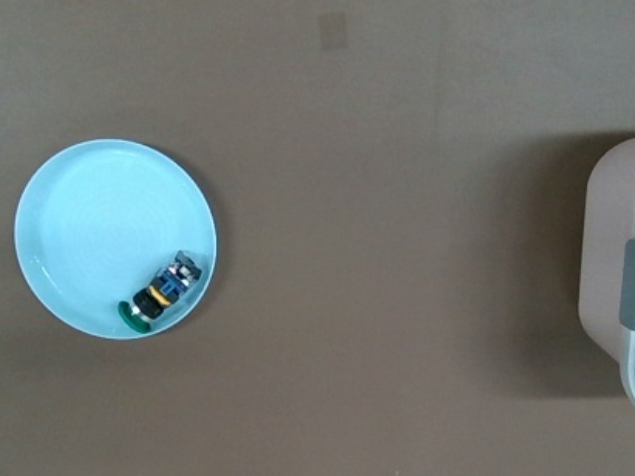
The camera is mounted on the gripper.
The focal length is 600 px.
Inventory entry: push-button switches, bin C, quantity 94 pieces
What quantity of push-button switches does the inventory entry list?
94 pieces

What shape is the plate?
Round

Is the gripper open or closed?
It can't be told from this photo, because no gripper fingers are clearly in view.

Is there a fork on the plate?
No, there is no fork on the plate.

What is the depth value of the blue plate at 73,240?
The depth of the blue plate at 73,240 is 55.3cm.

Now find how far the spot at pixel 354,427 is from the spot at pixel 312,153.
The vector from the spot at pixel 312,153 to the spot at pixel 354,427 has a length of 27.4cm.

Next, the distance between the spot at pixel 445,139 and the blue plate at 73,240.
The blue plate at 73,240 lies at a distance from the spot at pixel 445,139 of about 35.7cm.

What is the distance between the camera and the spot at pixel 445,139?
The distance from the camera to the spot at pixel 445,139 is 55.7cm.

